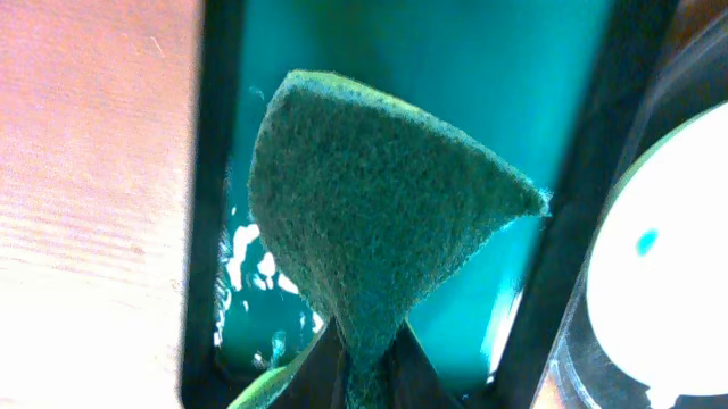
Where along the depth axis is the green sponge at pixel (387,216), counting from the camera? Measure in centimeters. 8.2
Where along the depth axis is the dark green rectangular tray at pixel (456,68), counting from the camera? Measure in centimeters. 18.4
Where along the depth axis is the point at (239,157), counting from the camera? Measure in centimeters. 18.6
